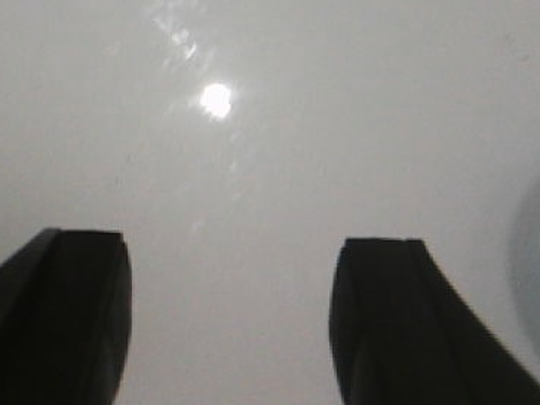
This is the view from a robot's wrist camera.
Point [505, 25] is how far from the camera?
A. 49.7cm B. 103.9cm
A
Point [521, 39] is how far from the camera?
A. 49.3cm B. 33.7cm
A
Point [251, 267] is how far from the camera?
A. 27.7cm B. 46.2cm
B
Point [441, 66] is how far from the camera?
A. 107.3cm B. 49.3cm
B
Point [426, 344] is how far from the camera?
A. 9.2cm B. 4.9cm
A
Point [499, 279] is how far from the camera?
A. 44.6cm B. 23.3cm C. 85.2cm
A
